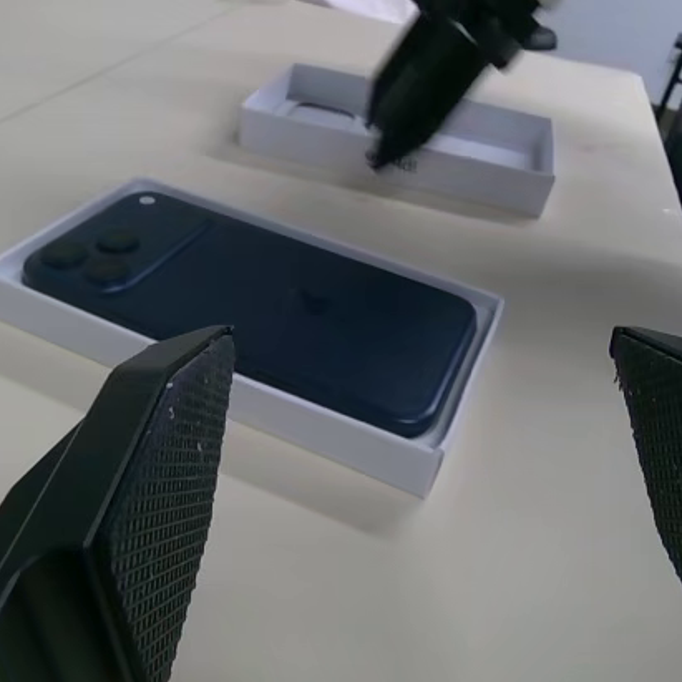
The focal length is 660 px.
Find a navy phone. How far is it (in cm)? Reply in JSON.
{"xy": [337, 331], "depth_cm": 22.2}
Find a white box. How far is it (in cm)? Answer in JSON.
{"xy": [407, 463], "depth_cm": 19.1}
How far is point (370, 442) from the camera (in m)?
0.191
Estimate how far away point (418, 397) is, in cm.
20.1
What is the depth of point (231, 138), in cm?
38.0
